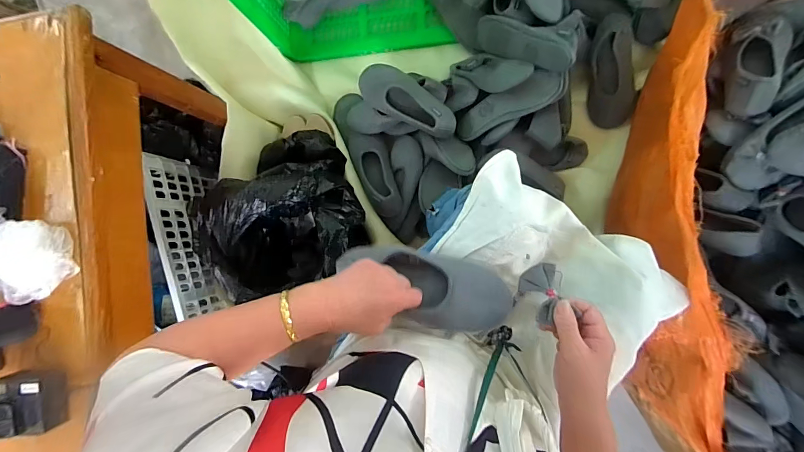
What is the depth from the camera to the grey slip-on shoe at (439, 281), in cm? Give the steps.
Edge pixels: (335, 269), (512, 307)
Physical size parallel to the image plane ≈ 25.7 cm
Size in the image = √((512 - 335)² + (307 - 269)²) = 181 px
Focal length ≈ 370 px
Depth = focal length · physical size / size in the image = 370 · 25.7 / 181 = 52.5 cm
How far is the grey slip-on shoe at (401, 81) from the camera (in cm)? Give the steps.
Edge pixels: (359, 76), (455, 127)
Physical size parallel to the image plane ≈ 24.6 cm
Size in the image = √((455 - 359)² + (127 - 76)²) = 109 px
Depth = focal length · physical size / size in the image = 370 · 24.6 / 109 = 83.5 cm
